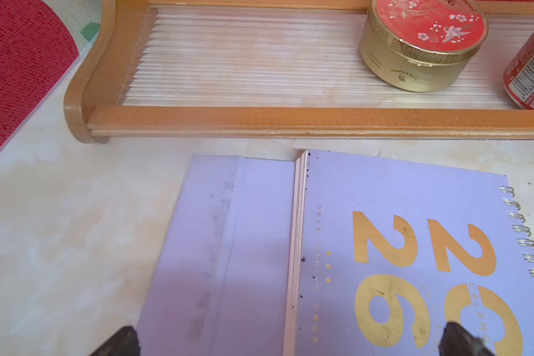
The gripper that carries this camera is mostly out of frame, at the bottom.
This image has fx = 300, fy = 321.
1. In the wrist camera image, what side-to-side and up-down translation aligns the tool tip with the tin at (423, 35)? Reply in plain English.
11.1 centimetres to the right and 7.1 centimetres up should do it.
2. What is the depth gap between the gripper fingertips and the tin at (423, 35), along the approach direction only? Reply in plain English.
19.3 centimetres in the pointing direction.
